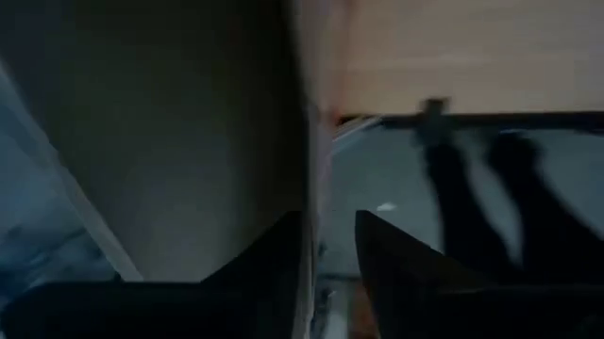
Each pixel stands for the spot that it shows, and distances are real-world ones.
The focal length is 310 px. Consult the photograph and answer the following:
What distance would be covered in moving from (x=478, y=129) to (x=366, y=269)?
12.22 inches

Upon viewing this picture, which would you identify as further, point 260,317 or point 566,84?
point 566,84

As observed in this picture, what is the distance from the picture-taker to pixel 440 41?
284 millimetres

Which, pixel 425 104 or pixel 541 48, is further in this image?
pixel 425 104

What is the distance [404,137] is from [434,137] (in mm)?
34

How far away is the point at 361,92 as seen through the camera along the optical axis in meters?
0.34

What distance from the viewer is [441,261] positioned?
6.8cm

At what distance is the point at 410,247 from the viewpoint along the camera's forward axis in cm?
7.5

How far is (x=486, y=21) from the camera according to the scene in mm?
265

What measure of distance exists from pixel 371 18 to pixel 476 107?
0.14 m

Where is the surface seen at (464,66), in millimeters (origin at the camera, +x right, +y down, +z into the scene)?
(156, -103, 294)

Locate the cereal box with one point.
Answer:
[311, 188]

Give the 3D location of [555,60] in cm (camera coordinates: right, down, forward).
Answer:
(22.8, -10.1, 27.3)

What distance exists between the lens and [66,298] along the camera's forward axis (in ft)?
0.11

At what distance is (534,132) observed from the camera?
12.75 inches

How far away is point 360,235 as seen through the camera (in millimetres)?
94

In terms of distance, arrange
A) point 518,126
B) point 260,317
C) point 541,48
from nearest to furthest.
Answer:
point 260,317 < point 541,48 < point 518,126
